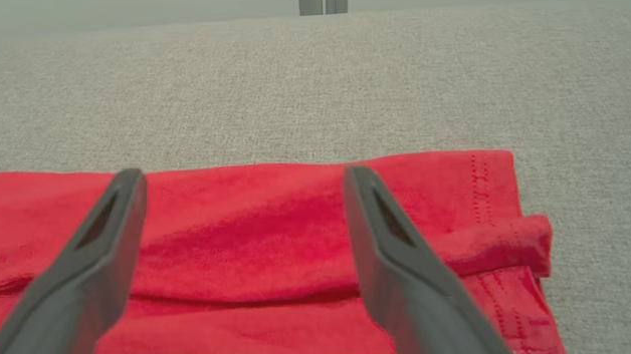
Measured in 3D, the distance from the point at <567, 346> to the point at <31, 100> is 36.7 cm.
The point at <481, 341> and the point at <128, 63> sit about 38.6 cm from each other.
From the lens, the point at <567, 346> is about 20.6 cm away.
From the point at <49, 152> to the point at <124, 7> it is 55.3 cm.
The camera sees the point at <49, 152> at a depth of 29.8 cm.
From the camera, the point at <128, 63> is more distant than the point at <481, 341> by 32.0 cm.
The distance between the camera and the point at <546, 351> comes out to 18.8 cm.
